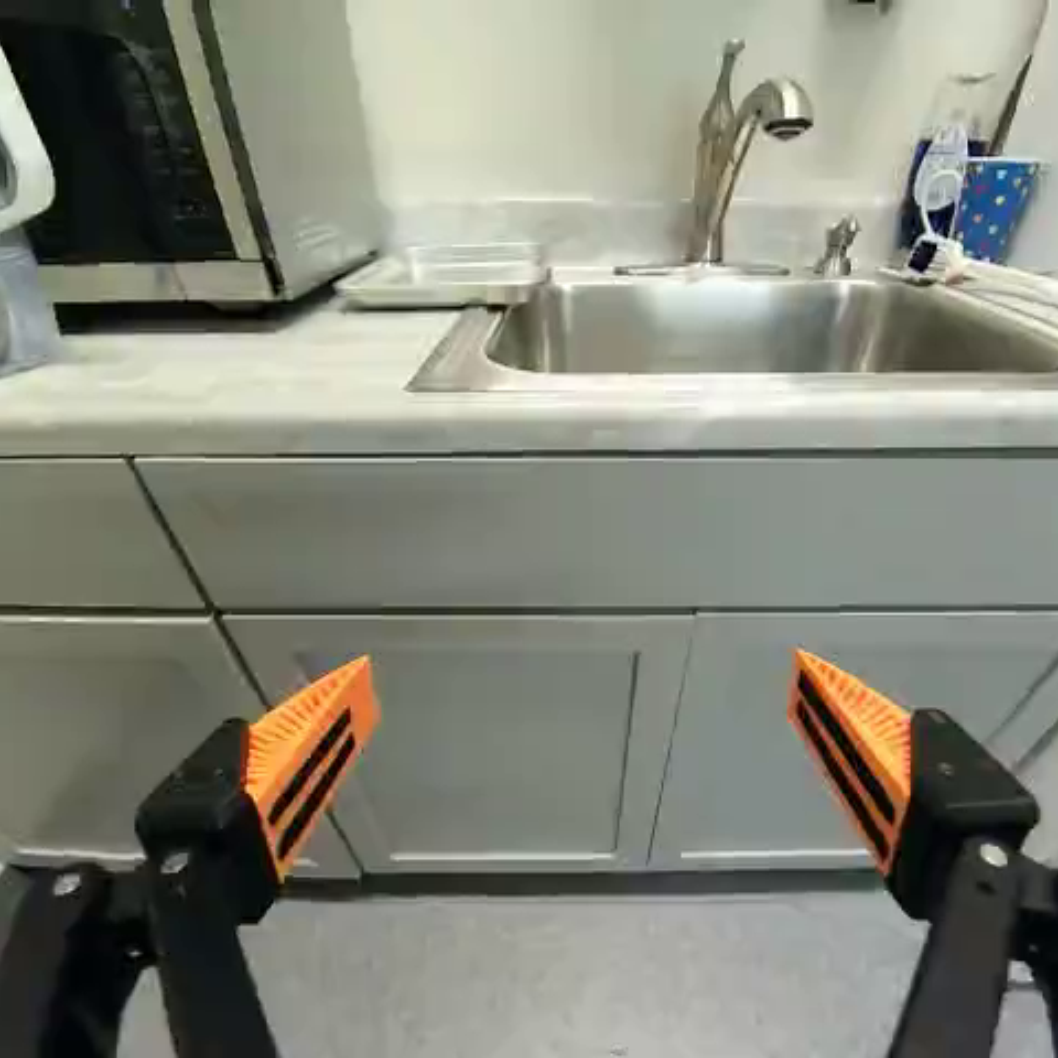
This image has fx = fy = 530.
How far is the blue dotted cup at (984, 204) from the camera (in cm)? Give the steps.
Real span: about 7.9 cm
Edges: (961, 200), (1024, 213)
Span in the image = sqrt((1024 - 961)^2 + (213 - 200)^2) = 64 px
Depth = focal length * real span / span in the image = 530 * 7.9 / 64 = 65.4 cm
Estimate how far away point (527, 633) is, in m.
0.497
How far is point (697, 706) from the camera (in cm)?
56.4
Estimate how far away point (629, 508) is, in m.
0.418
